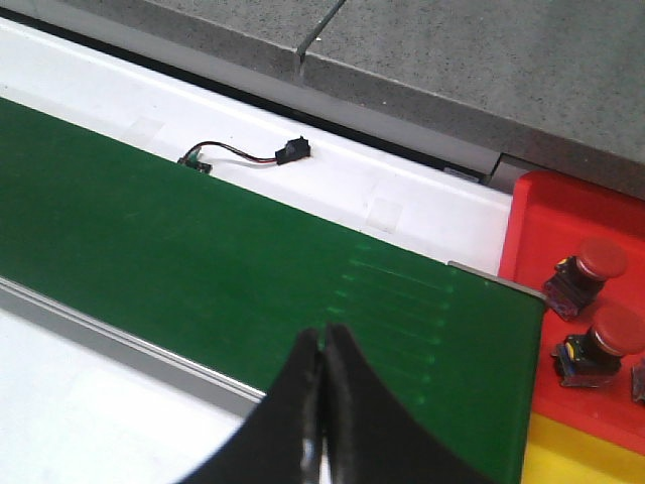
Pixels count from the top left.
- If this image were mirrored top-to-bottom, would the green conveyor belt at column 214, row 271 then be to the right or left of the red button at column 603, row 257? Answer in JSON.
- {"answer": "left"}
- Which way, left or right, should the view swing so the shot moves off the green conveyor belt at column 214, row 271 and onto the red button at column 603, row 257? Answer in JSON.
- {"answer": "right"}
